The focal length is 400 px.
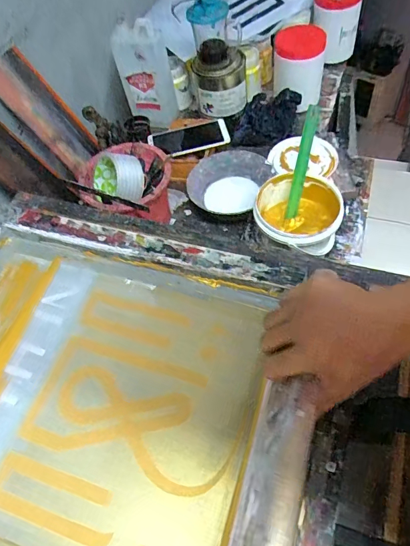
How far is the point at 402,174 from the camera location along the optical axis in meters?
1.708

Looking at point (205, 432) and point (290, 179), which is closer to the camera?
point (205, 432)

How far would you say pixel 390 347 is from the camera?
30.4cm

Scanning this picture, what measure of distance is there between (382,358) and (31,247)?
45.5 cm

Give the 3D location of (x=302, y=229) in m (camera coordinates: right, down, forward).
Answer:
(0.155, -0.068, 0.631)

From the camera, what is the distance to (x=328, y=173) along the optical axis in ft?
2.436

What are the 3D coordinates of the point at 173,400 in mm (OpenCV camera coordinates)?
(-33, 134, 418)

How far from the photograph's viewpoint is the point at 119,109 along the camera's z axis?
0.889m

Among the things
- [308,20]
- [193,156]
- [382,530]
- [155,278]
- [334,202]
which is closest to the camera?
[382,530]

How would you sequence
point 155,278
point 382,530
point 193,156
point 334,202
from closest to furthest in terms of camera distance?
point 382,530, point 155,278, point 334,202, point 193,156

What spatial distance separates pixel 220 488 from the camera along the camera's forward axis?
0.370m

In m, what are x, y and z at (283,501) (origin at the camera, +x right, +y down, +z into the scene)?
(0.052, 0.153, 0.266)

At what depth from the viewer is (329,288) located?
321 millimetres

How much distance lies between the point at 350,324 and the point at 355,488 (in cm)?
16.4

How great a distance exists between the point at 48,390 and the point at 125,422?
0.095 metres

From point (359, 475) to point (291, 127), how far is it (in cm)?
70.2

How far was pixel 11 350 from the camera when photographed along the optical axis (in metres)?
0.465

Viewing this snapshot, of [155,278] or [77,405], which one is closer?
[77,405]

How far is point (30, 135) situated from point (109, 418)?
527mm

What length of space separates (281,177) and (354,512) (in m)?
0.450

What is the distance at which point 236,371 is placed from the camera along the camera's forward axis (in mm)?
427

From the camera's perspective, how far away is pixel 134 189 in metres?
0.646
